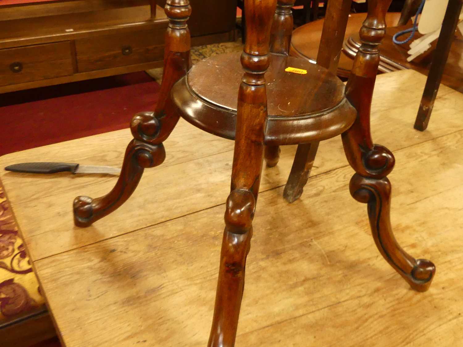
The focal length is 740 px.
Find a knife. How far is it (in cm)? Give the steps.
Pixel: (61, 168)
Endpoints: (5, 167), (119, 170)
Size in pixels = √((119 - 5)² + (170 - 167)²) = 114 px
Real size ≈ 17.8 cm
Distance from the camera = focal length × real size / size in pixels = 740 × 17.8 / 114 = 115.5 cm
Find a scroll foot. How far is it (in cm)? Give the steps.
Pixel: (385, 232)
Endpoints: (357, 173), (423, 291)
Size in pixels = √((423 - 357)² + (291 - 173)²) = 135 px
Real size ≈ 17.5 cm
Distance from the camera = focal length × real size / size in pixels = 740 × 17.5 / 135 = 95.9 cm
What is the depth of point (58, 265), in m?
0.989
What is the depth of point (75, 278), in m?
0.972
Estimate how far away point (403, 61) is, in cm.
165.6
